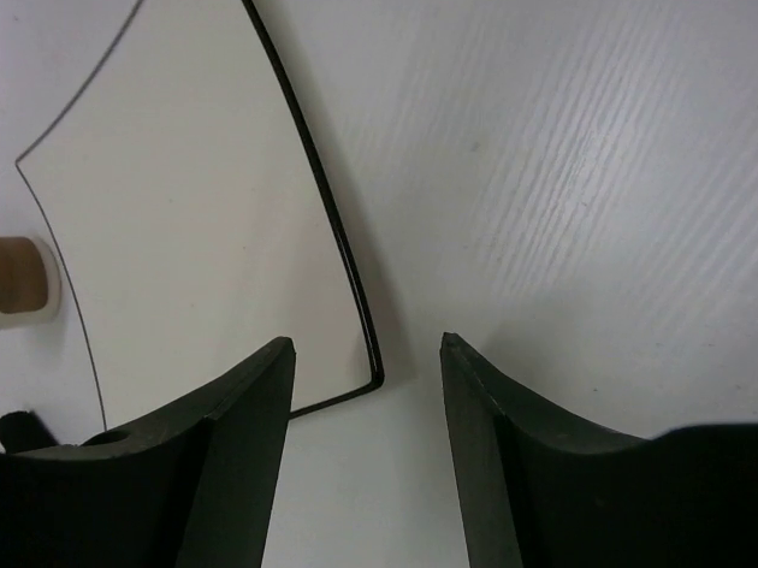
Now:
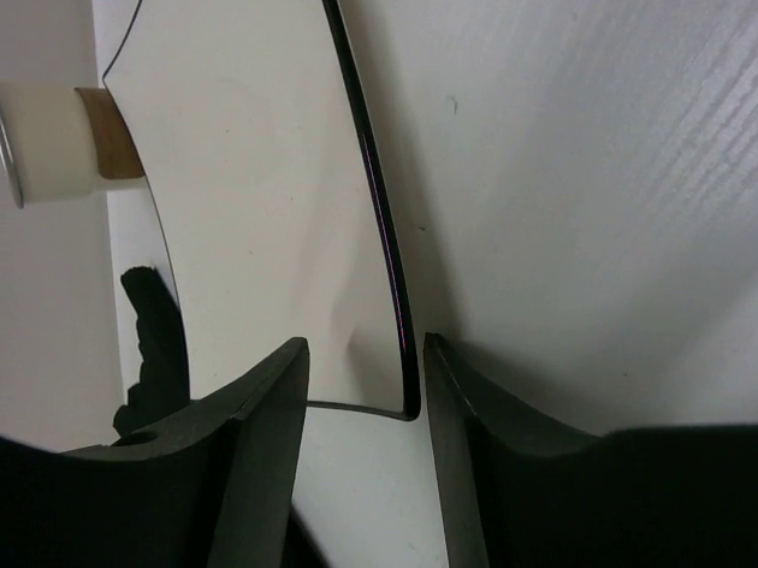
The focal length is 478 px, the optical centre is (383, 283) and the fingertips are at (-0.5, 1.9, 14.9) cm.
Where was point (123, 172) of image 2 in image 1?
[22, 306]
